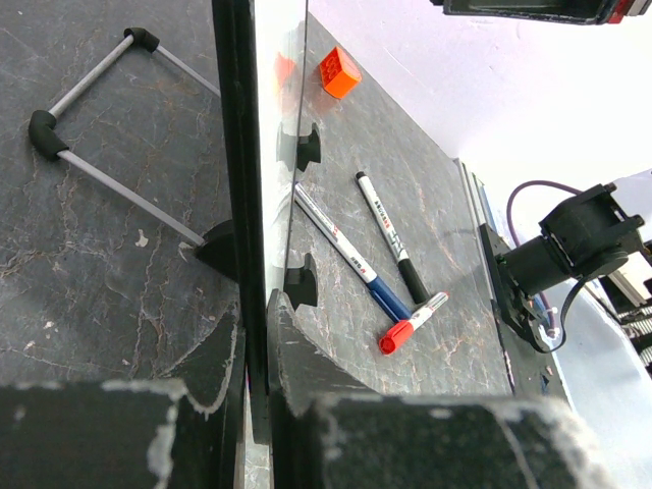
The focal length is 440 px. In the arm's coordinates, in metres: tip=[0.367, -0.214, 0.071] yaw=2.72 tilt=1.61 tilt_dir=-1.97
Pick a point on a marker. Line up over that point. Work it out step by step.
Marker: at (420, 294)
Where the gripper would land: (170, 373)
Error right in the picture ~ 0.220 m
Error up in the picture ~ 0.135 m
Picture right, in the arm's axes = (cos(yaw), sin(yaw)) = (cos(2.72), sin(2.72)) = (-0.912, 0.409)
Picture up, in the arm's axes = (-sin(yaw), cos(yaw)) = (-0.409, -0.912)
Move = error right * picture right + error up * picture up = 0.220 * (-0.912, 0.409) + 0.135 * (-0.409, -0.912) = (-0.256, -0.033) m
New position = tip + move = (0.367, -0.214) + (-0.256, -0.033) = (0.111, -0.247) m
Distance to move = sqrt((-0.256)**2 + (-0.033)**2) = 0.258 m
Lined up before moving (within 0.02 m)? 0.258 >= 0.02, so no
